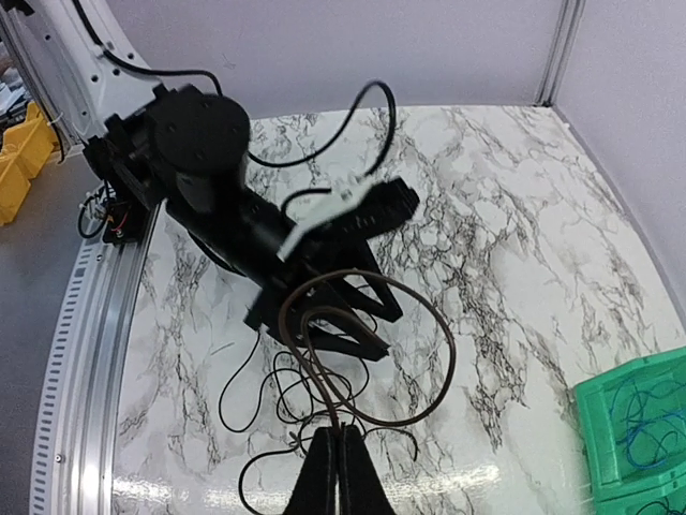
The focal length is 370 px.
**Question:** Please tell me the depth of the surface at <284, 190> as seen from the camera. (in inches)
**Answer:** 19.7 inches

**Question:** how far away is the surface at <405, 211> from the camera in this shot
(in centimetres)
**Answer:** 20.9 centimetres

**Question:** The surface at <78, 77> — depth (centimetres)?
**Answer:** 21.6 centimetres

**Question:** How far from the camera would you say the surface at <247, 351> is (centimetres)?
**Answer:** 36.8 centimetres

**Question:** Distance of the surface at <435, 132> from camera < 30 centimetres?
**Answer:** No

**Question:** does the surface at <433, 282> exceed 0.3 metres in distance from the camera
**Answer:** Yes

